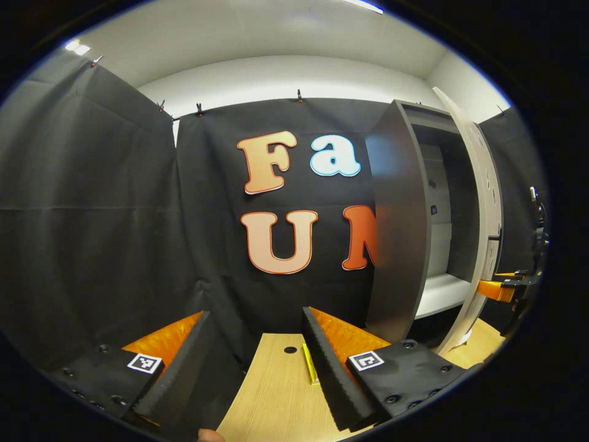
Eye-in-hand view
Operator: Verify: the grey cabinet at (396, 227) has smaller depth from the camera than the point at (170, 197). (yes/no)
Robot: yes
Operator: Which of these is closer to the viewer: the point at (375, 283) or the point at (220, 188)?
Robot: the point at (375, 283)
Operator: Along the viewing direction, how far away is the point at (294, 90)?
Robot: approximately 0.913 m
